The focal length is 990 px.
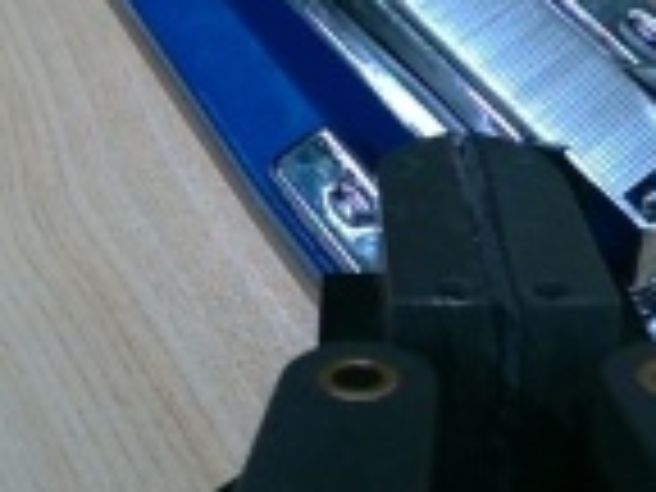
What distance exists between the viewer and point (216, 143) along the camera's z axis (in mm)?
137

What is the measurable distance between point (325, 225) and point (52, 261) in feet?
0.146

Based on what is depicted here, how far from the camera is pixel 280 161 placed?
0.414 feet

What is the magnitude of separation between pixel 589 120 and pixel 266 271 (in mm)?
56

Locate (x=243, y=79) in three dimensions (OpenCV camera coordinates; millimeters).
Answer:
(-11, -23, 135)

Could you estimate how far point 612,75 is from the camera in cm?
9.9

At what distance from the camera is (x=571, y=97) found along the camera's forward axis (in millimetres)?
94

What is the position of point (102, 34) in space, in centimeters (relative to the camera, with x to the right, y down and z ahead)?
(-3.5, -3.4, 15.5)

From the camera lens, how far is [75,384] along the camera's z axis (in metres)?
0.133

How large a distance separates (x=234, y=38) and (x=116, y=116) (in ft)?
0.079

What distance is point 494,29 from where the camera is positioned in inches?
4.17

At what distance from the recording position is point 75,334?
136 mm

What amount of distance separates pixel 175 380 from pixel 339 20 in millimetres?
51

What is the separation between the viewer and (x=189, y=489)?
0.126 metres

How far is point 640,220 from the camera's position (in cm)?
8.7

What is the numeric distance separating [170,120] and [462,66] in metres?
0.063

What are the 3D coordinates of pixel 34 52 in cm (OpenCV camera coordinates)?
(-4.6, -3.1, 15.6)
